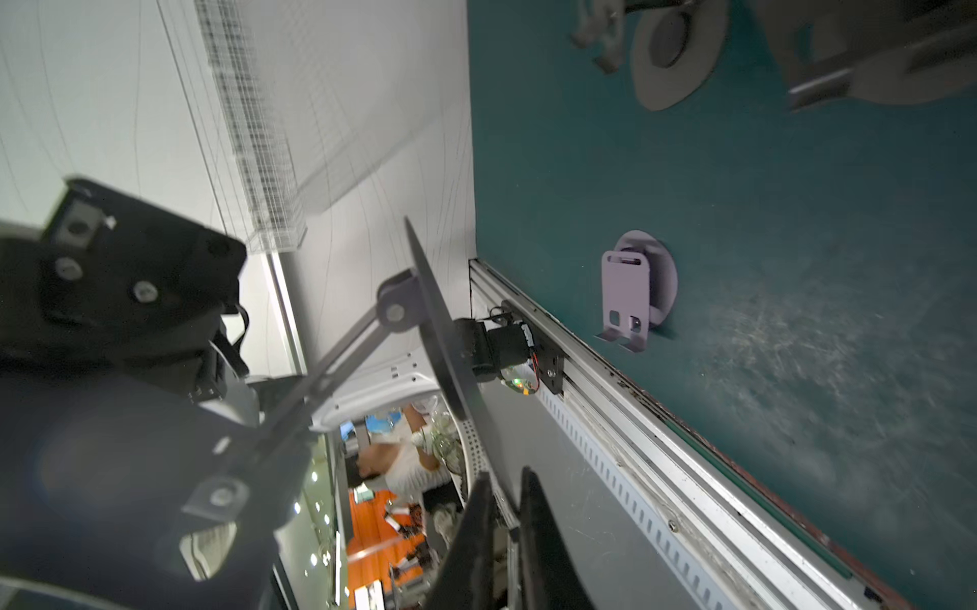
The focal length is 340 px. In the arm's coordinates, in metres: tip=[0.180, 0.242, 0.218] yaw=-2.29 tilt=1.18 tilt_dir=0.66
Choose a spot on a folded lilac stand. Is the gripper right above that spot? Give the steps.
Folded lilac stand: pixel (629, 296)
Going straight down, the gripper lands at: (904, 358)
Offset right in the image ≈ -0.170 m
Offset up in the image ≈ -0.013 m (measured parallel to the ground, though from here the point appears above the landing spot)
Image right, in the arm's axes = (cos(yaw), sin(yaw)) = (cos(-2.29), sin(-2.29)) = (-0.659, -0.752)
Image up, in the arm's axes = (-sin(yaw), cos(yaw)) = (0.752, -0.659)
Move = offset right × image right + offset up × image up = -0.170 × (-0.659, -0.752) + (-0.013) × (0.752, -0.659) = (0.102, 0.136) m
Goal = tip + move = (0.180, 0.242) + (0.102, 0.136) = (0.282, 0.378) m
Distance to move = √(0.102² + 0.136²) = 0.170 m
Lined up (within 0.02 m)? 0.170 ≥ 0.02, so no
